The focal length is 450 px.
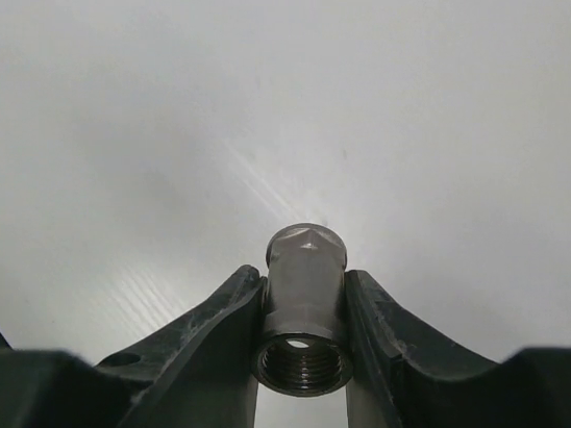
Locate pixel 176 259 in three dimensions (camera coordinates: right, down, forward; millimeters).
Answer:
(-88, 38, 373)

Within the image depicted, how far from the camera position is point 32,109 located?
1.354ft

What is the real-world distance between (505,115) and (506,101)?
1.3 cm

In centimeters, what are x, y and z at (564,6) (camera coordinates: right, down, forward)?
(25.9, -19.2, 40.1)

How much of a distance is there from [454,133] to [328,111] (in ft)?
0.361

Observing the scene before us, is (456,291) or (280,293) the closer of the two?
(280,293)

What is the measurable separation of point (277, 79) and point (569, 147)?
25.9 cm

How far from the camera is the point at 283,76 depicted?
15.77 inches

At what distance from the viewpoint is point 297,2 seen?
41.7 centimetres

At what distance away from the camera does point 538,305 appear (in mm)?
345

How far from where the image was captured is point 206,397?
76 mm

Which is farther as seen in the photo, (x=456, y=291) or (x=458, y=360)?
(x=456, y=291)

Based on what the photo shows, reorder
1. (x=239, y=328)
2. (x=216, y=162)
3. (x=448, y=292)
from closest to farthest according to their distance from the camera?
(x=239, y=328) → (x=448, y=292) → (x=216, y=162)

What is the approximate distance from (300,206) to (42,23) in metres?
0.300

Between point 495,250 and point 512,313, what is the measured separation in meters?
0.052

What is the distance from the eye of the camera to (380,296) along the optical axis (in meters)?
0.110

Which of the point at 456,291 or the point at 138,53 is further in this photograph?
the point at 138,53

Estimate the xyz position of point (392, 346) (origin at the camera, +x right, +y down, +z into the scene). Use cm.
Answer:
(1.9, 2.4, 8.0)

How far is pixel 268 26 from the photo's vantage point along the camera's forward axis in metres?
0.413

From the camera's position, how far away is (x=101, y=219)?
38.6 centimetres

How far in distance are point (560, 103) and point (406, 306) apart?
8.86 inches

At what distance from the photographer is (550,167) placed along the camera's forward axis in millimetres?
366

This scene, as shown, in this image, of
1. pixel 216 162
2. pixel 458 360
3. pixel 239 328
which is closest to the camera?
pixel 458 360
